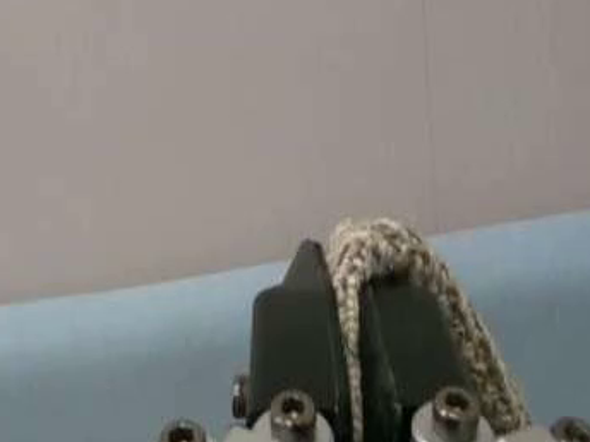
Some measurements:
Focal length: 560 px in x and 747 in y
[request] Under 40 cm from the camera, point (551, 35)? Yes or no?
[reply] No.
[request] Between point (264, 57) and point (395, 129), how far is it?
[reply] Point (395, 129) and point (264, 57) sit about 16.3 cm from each other.
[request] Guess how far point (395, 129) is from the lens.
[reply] Relative to the camera, point (395, 129) sits at a depth of 65.5 cm.
